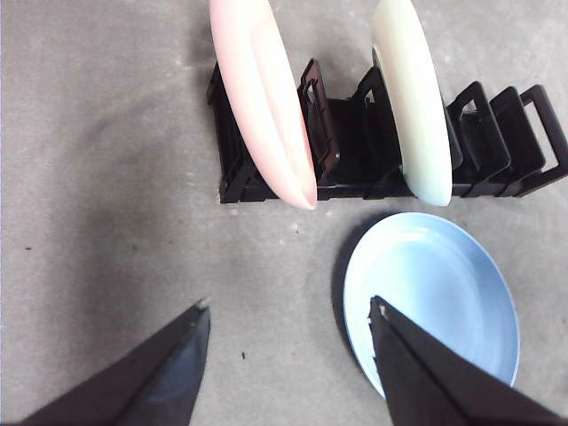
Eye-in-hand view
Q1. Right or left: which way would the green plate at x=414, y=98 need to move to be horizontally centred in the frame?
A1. left

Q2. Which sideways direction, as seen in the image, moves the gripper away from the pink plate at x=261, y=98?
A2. right

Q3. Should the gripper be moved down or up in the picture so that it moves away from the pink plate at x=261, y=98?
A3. down

